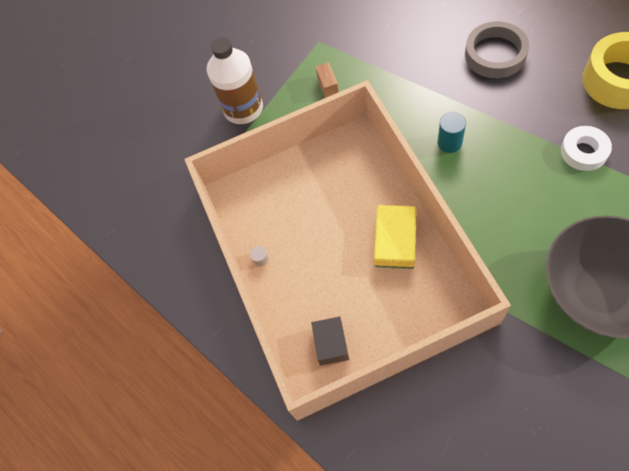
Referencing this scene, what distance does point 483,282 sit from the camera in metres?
0.78

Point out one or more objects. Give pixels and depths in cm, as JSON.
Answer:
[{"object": "bottle", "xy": [233, 82], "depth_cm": 91.4}, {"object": "cylinder", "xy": [451, 132], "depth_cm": 88.8}, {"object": "block", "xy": [326, 80], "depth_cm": 98.5}]

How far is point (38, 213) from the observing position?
2054mm

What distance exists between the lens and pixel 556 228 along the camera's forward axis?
0.86 m

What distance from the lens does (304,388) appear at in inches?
31.63

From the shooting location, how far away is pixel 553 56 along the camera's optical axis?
0.99m

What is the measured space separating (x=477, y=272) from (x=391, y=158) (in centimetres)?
24.5

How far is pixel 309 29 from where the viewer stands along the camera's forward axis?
1.08 metres

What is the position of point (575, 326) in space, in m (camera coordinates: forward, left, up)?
(0.801, -0.344, -0.121)

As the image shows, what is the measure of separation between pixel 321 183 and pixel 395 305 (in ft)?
0.74

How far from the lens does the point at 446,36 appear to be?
1036 millimetres

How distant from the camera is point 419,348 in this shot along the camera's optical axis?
0.74m

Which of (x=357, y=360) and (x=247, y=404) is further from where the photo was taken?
(x=247, y=404)

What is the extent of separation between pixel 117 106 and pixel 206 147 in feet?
0.63

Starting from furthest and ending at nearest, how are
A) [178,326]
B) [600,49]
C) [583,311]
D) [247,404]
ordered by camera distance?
[247,404] → [600,49] → [178,326] → [583,311]

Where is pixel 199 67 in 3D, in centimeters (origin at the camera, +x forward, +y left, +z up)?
(107.0, 20.3, 29.6)

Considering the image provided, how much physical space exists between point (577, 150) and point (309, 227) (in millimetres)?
410

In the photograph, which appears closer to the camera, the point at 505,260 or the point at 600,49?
the point at 505,260
